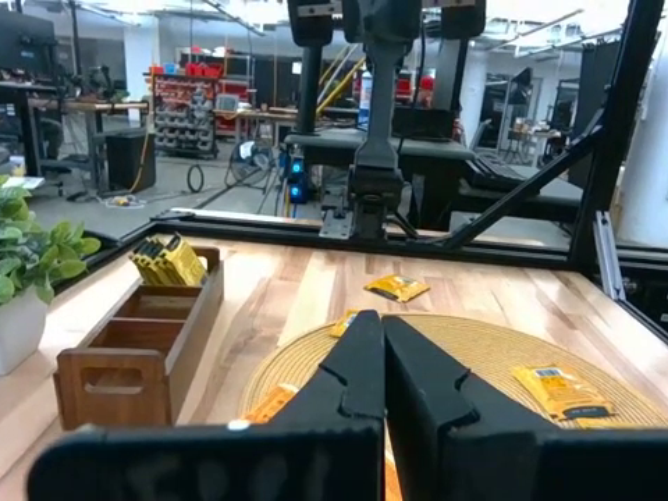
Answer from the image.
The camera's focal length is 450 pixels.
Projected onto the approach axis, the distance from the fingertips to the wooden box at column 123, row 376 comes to 6.9 inches.
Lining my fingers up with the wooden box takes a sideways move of 6.7 inches to the left.
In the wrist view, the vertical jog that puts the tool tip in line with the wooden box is 5.3 inches down.
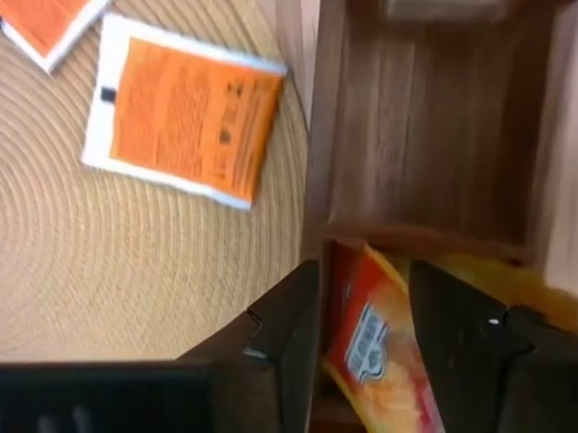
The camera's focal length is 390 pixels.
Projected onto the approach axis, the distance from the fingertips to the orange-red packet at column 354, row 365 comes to 0.2 inches.
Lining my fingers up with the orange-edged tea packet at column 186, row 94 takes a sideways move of 3.0 inches to the left.
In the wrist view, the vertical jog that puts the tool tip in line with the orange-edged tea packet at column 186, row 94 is 1.8 inches up.
